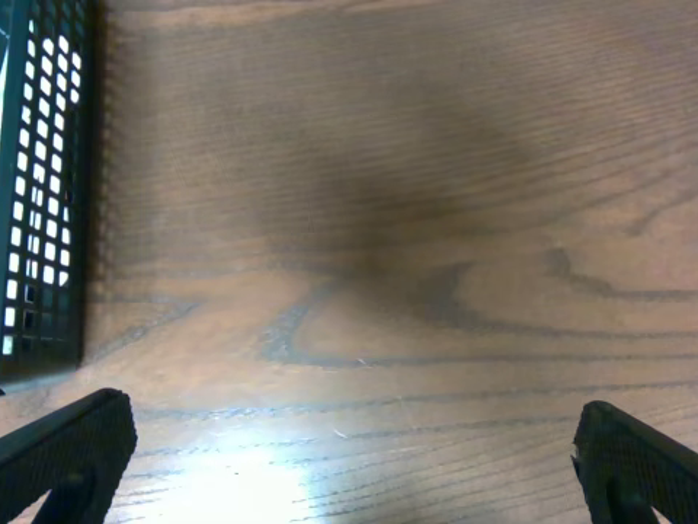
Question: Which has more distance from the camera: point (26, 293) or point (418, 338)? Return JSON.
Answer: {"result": "point (418, 338)"}

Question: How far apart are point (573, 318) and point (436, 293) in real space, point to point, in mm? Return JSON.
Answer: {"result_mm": 80}

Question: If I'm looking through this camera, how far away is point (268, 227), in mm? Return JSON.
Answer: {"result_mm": 284}

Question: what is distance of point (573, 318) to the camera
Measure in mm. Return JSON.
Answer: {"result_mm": 270}

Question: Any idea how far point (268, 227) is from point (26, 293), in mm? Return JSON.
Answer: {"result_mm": 126}

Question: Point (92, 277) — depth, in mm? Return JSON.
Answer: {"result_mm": 278}

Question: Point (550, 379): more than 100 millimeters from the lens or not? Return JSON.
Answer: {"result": true}

